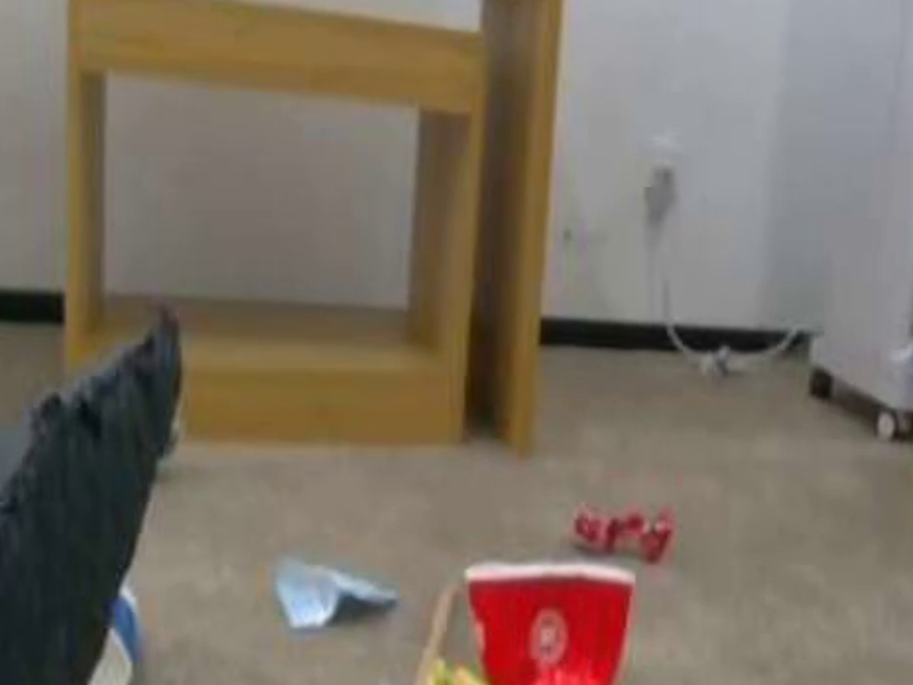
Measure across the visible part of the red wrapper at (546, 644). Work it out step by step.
Physical size ≈ 13.9 cm
Edge pixels: (481, 644), (624, 644)
Size in the image = 624 − 481 = 143 px
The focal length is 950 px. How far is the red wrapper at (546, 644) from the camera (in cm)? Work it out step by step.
Distance from the camera = focal length × physical size ÷ size in the image = 950 × 13.9 ÷ 143 = 92.3 cm
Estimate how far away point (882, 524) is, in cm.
142.2
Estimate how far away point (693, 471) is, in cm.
153.8
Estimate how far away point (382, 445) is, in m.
1.458
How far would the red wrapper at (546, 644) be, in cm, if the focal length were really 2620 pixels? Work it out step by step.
Distance from the camera = focal length × physical size ÷ size in the image = 2620 × 13.9 ÷ 143 = 254.7 cm
